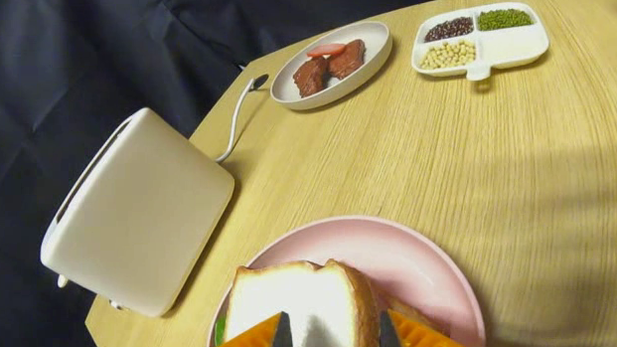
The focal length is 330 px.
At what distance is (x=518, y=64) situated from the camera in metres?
0.259

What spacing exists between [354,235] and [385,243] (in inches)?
1.01

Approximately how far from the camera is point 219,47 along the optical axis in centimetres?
100.5

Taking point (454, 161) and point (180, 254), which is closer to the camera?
point (454, 161)

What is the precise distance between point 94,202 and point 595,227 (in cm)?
40.2

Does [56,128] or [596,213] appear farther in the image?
[56,128]

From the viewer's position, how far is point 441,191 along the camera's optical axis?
240mm

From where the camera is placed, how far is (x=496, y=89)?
26.7 cm

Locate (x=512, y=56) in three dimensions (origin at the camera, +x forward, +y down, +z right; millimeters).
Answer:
(263, -139, 202)

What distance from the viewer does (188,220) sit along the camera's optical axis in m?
0.340

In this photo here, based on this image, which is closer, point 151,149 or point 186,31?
point 151,149

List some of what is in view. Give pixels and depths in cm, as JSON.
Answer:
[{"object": "cream toaster", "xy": [138, 211], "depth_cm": 29.6}, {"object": "pink plate", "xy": [433, 265], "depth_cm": 18.6}]

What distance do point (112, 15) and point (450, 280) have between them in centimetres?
115.2

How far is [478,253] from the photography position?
0.623 feet

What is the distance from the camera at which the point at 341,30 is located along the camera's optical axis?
0.506 m

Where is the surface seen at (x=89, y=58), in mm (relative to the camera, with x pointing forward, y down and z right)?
(770, -404, -672)

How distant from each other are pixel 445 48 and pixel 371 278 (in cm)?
30.0

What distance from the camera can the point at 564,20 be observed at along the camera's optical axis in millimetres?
256
